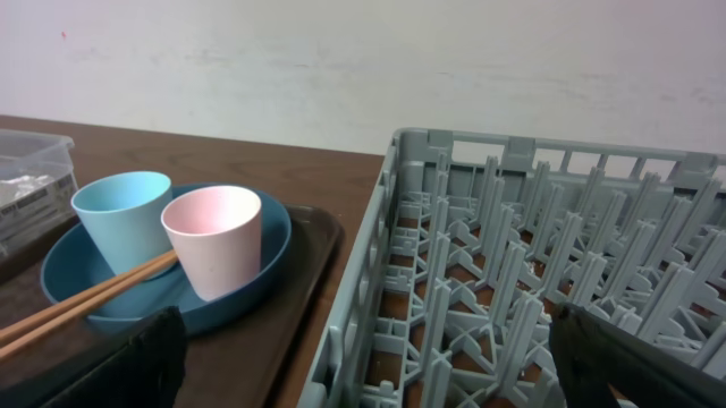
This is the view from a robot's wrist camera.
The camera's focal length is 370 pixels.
Query: Can the hand, opened 9 centimeters, get around the pale-pink cup located at (212, 217)? Answer yes or no.
Result: Yes
